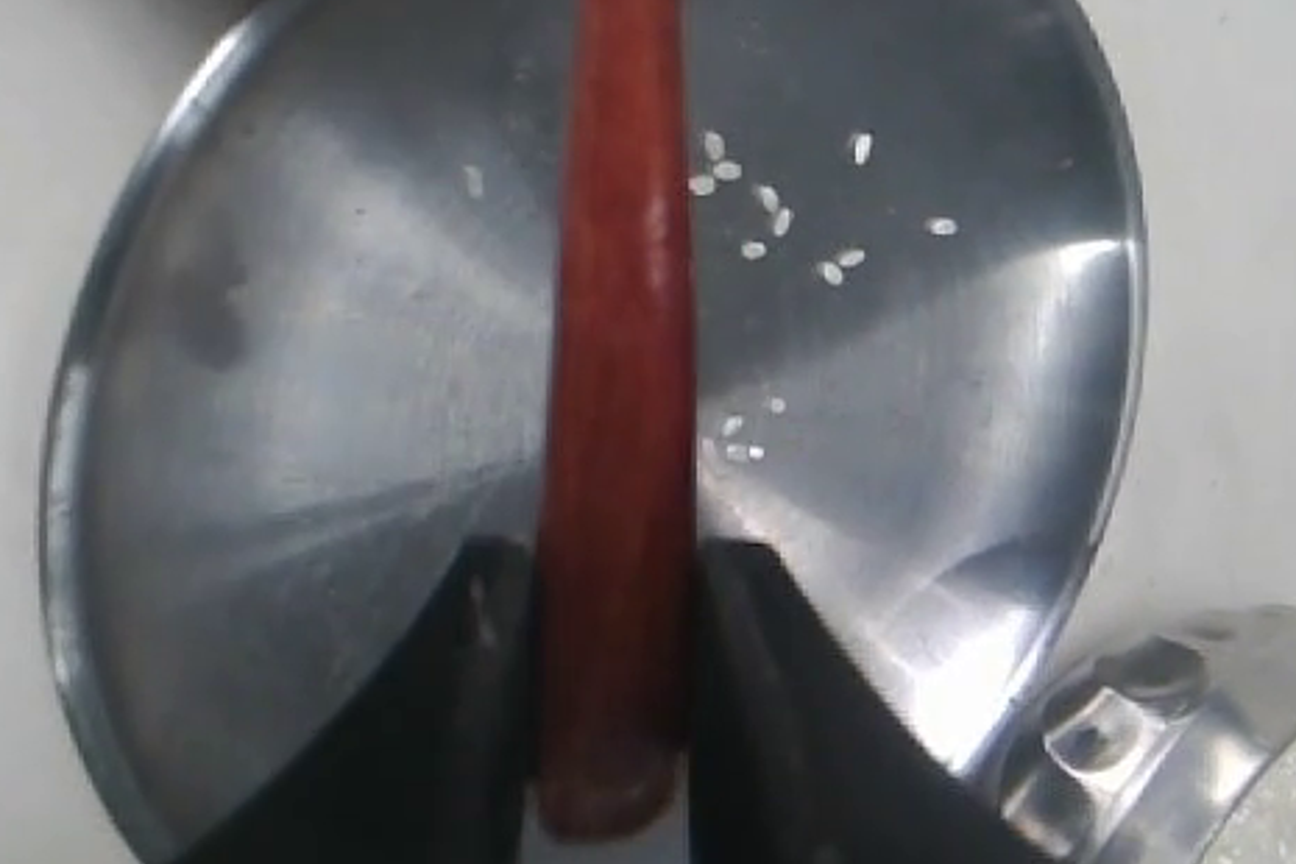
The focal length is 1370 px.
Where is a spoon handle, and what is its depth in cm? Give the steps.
Location: (620, 503)
Edges: (562, 249), (690, 249)
Apparent span = 690 - 562 = 128 px
True span: about 1.0 cm
Depth = focal length * true span / apparent span = 1370 * 1.0 / 128 = 10.7 cm
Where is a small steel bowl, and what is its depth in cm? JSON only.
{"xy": [1135, 759], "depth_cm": 24.9}
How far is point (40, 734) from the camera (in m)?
0.189
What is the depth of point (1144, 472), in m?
0.309
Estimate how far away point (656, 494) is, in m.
0.105
